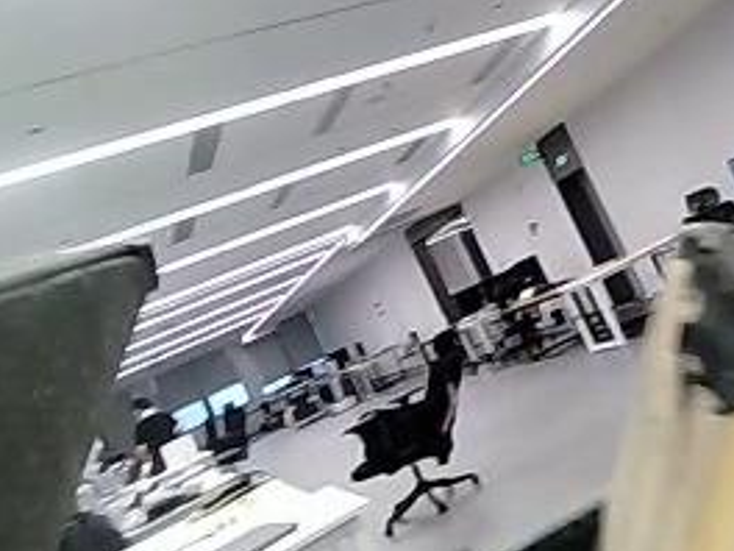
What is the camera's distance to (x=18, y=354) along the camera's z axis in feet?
0.280

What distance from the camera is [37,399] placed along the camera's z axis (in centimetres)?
8.8

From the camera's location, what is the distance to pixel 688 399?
138 millimetres

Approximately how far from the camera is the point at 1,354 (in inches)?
3.30

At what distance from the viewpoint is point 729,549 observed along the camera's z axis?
14.0cm

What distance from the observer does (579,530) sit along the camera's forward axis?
0.185 meters

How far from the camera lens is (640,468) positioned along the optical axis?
156 millimetres
